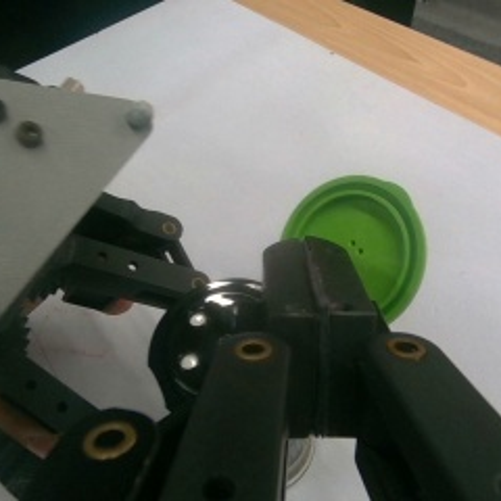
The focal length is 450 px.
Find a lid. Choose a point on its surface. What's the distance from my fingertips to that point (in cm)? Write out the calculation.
Where the fingertips would meet: pixel (295, 285), depth ≈ 11.2 cm
Lid: pixel (358, 213), depth ≈ 11.9 cm
Ahead = object depth - fingertip depth = 11.9 - 11.2 = 0.7 cm
Right of the fingertips ≈ 1.7 cm
Down from the fingertips ≈ -1.8 cm
Total distance = √(ahead² + right² + down²) = √(0.7² + 1.7² + (-1.8)²) = 2.6 cm
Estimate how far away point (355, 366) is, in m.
0.092
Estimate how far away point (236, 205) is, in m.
0.281
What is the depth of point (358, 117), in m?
0.314
